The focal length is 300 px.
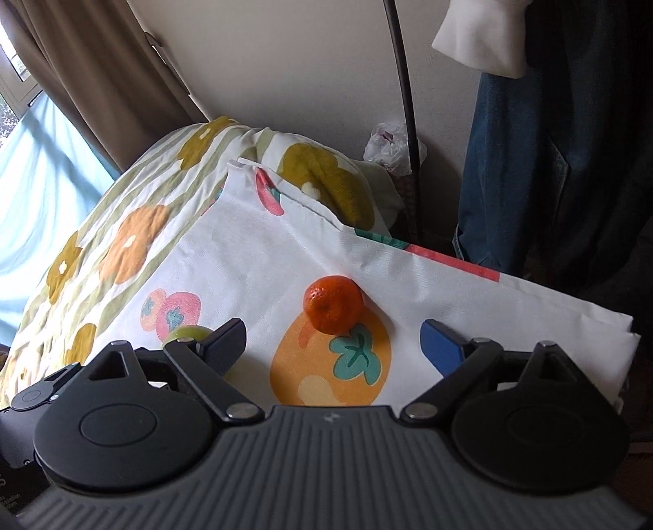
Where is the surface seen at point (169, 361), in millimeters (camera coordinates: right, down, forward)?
(-48, 32, 77)

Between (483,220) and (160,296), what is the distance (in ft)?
1.41

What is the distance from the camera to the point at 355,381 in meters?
0.18

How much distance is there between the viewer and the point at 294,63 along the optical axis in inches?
28.46

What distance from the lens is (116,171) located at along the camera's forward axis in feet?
3.83

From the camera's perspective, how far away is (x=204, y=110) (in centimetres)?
123.5

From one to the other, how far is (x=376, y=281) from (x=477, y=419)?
0.12m

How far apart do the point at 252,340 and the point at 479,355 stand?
181 mm

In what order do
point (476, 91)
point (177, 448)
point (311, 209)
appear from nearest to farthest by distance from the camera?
point (177, 448) → point (311, 209) → point (476, 91)

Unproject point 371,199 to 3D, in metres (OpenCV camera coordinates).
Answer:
(0.083, -0.108, 0.617)

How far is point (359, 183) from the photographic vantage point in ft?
1.98

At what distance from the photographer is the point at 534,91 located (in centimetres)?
14.6

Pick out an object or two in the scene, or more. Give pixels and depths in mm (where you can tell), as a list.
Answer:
- small orange mandarin (333, 303): 186 mm
- curtain (90, 73)
- dark metal pole (406, 102): 433 mm

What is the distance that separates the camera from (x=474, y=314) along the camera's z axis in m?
0.14

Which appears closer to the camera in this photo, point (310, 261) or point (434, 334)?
point (434, 334)

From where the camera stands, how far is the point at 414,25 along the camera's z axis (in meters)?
0.45

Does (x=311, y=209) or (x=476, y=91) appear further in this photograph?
(x=476, y=91)

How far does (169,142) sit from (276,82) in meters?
0.52
